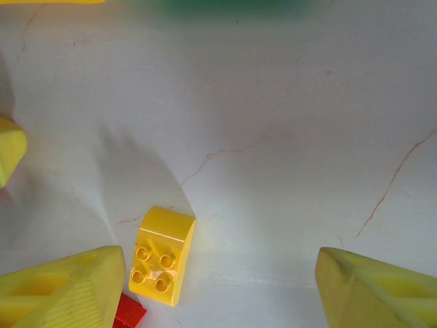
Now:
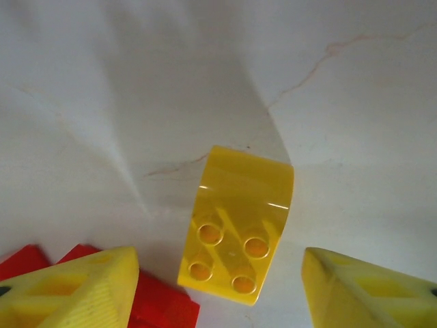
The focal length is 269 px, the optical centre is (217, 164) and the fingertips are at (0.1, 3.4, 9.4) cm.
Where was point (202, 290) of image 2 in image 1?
[141, 293]
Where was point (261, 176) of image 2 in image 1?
[174, 223]
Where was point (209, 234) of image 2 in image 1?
[142, 254]
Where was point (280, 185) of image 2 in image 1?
[183, 228]
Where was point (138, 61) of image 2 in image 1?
[115, 160]
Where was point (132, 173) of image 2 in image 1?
[110, 221]
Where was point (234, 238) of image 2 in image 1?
[156, 257]
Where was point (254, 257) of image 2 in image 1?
[165, 267]
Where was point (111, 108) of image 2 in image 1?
[100, 185]
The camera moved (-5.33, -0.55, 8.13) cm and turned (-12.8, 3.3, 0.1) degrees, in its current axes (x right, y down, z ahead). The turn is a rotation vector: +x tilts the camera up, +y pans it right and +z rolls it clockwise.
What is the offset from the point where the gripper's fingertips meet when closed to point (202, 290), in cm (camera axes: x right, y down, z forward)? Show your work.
Match in image 1: (141, 293)
Lens distortion: small
With the camera's turn undone = (141, 293) rotated by (12.8, -3.3, -0.1) degrees = (131, 227)
Parallax in x = 131 - 202 = -71 px
Pixels from centre = 131 - 217 = -86 px
Depth = (focal length × move right - pixels from centre × move ahead) / parallax = (269 × (-5.33) - (-86) × 8.13) / (-71) = (-1433.77 - (-699.18)) / (-71) = -734.59 / (-71) = 10.3 cm
Right of the camera = (x - centre x) × depth / focal length = (202 - 217) × 10.3 / 269 = -0.6 cm
Down from the camera = (y - centre y) × depth / focal length = (290 - 164) × 10.3 / 269 = 4.8 cm
Offset = (right, down, depth) - fingertips = (-0.6, 4.8, 10.3) - (0.1, 3.4, 9.4) = (-0.7, 1.4, 0.9) cm
Would closing now pinch that exact spot? maybe
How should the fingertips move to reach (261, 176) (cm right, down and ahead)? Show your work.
Match in image 1: (174, 223)
Lens distortion: small
With the camera's turn undone = (174, 223) rotated by (12.8, -3.3, -0.1) degrees = (159, 162)
Parallax in x = 159 - 261 = -102 px
Pixels from centre = 159 - 217 = -58 px
Depth = (focal length × move right - pixels from centre × move ahead) / parallax = (269 × (-5.33) - (-58) × 8.13) / (-102) = (-1433.77 - (-471.54)) / (-102) = -962.23 / (-102) = 9.4 cm
Right of the camera = (x - centre x) × depth / focal length = (261 - 217) × 9.4 / 269 = 1.5 cm
Down from the camera = (y - centre y) × depth / focal length = (176 - 164) × 9.4 / 269 = 0.4 cm
Offset = (right, down, depth) - fingertips = (1.5, 0.4, 9.4) - (0.1, 3.4, 9.4) = (1.4, -3.0, 0.0) cm
Would closing now pinch that exact spot? no
